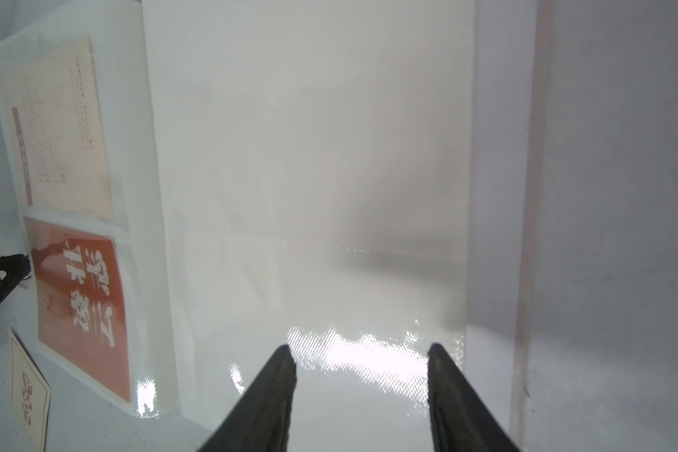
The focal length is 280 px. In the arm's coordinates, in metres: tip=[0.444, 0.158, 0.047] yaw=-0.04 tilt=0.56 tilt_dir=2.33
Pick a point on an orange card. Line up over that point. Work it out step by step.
Orange card: at (78, 282)
Where the gripper would land: (388, 319)
Offset right in the picture: about -0.224 m
Offset up in the picture: about -0.013 m (measured parallel to the ground, though from here the point appears above the landing spot)
Picture right, in the arm's axes = (cos(yaw), sin(yaw)) = (cos(-0.04), sin(-0.04)) = (0.999, -0.040)
Picture up, in the arm's axes = (-sin(yaw), cos(yaw)) = (0.040, 0.999)
Move = offset right * picture right + offset up * picture up = -0.224 * (0.999, -0.040) + (-0.013) * (0.040, 0.999) = (-0.224, -0.004) m
Target = tip + move = (0.444, 0.158) + (-0.224, -0.004) = (0.220, 0.154) m
Length of the move = sqrt((-0.224)^2 + (-0.004)^2) = 0.224 m
Lined up before moving (within 0.02 m)? 0.224 >= 0.02, so no
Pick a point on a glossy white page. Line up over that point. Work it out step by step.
Glossy white page: at (309, 53)
Where the gripper would land: (388, 319)
Offset right in the picture: about -0.035 m
Offset up in the picture: about 0.108 m
Picture right, in the arm's axes = (cos(yaw), sin(yaw)) = (cos(-0.04), sin(-0.04)) = (0.999, -0.040)
Picture up, in the arm's axes = (-sin(yaw), cos(yaw)) = (0.040, 0.999)
Move = offset right * picture right + offset up * picture up = -0.035 * (0.999, -0.040) + 0.108 * (0.040, 0.999) = (-0.031, 0.109) m
Target = tip + move = (0.444, 0.158) + (-0.031, 0.109) = (0.413, 0.267) m
Length of the move = sqrt((-0.031)^2 + 0.109^2) = 0.113 m
Lined up before moving (within 0.02 m)? 0.113 >= 0.02, so no
